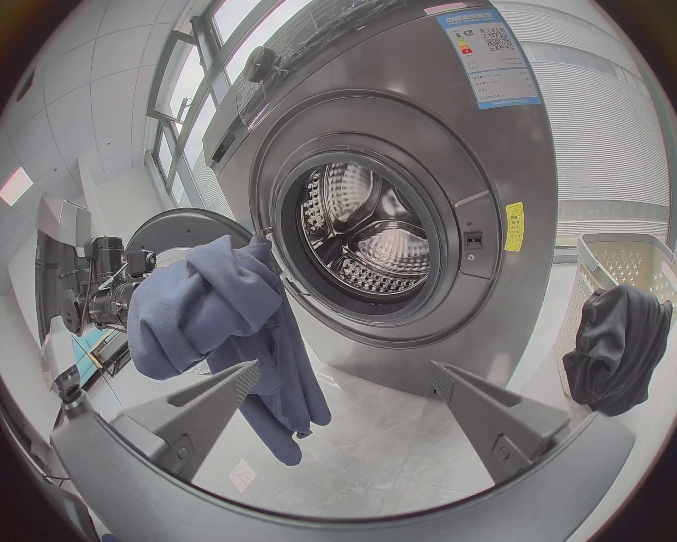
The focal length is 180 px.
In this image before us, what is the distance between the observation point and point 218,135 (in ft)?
0.94

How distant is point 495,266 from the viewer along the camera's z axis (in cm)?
17.8

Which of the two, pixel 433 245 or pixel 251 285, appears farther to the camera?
pixel 433 245

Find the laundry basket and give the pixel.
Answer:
(621, 260)

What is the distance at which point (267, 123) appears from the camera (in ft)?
0.75

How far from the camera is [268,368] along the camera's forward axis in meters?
0.19

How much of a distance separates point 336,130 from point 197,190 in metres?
2.91

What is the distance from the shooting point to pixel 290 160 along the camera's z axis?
0.26 meters

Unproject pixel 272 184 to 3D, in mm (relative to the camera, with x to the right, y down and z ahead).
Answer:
(-121, -158, 311)

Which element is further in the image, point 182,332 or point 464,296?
point 464,296

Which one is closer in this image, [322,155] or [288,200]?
[322,155]

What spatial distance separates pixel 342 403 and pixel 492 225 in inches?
24.15

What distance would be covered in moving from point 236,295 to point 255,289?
0.02 metres

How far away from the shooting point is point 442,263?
22.0 centimetres

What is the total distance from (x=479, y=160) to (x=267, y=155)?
1.007 feet

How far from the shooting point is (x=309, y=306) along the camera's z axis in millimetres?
478

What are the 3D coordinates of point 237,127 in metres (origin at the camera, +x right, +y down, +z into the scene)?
(-0.183, -0.261, 0.254)

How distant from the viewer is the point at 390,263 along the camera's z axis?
0.58 meters
